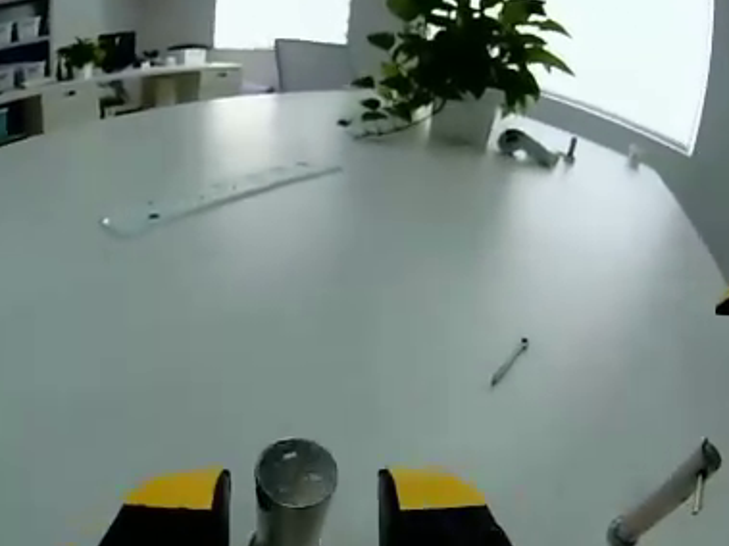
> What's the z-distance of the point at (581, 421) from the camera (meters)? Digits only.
0.197
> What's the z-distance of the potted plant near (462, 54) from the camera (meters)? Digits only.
0.697
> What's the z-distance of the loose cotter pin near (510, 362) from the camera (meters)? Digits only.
0.228
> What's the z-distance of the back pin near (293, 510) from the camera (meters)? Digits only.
0.078
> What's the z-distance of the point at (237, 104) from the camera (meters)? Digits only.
0.889
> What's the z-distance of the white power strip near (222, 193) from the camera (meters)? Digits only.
0.385
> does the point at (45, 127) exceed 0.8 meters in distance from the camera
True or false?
true
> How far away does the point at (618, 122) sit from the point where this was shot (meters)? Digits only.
1.879
